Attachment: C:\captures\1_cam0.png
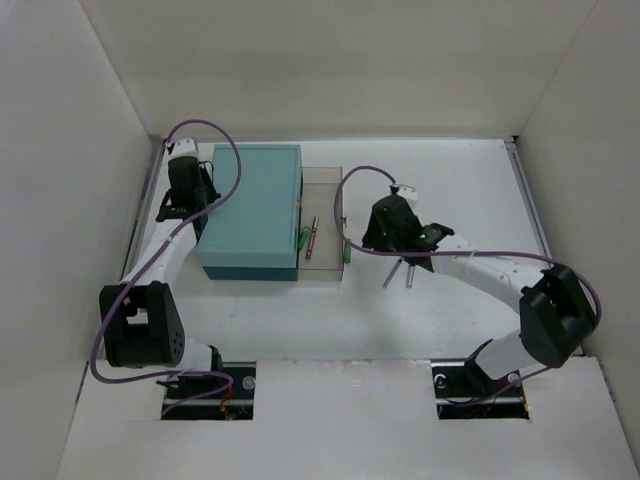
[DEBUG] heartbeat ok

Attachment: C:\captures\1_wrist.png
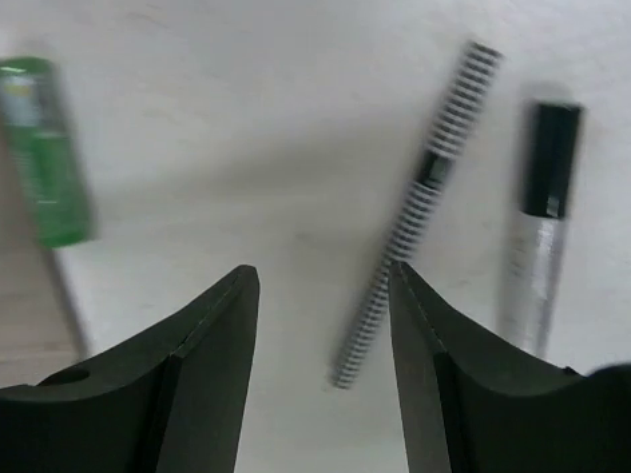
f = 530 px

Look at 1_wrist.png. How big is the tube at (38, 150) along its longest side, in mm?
close to 68 mm
